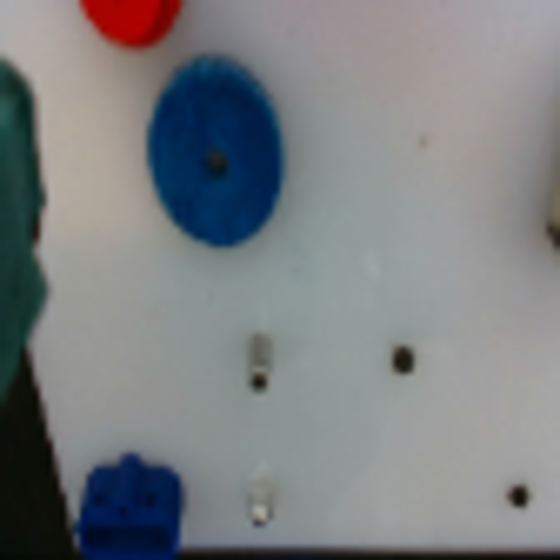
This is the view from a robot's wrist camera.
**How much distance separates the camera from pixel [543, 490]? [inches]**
16.1in

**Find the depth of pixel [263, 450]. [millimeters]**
421mm

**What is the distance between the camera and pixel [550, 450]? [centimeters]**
39.4cm

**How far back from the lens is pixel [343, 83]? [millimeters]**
311mm

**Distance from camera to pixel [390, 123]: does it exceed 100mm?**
Yes

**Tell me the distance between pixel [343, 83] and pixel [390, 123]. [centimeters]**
4.1cm

